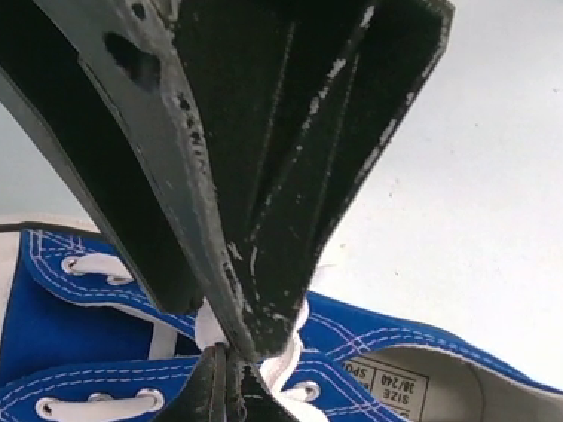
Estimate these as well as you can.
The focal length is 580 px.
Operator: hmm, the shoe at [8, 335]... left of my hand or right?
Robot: left
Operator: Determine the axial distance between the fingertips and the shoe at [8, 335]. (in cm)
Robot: approx. 3.1 cm
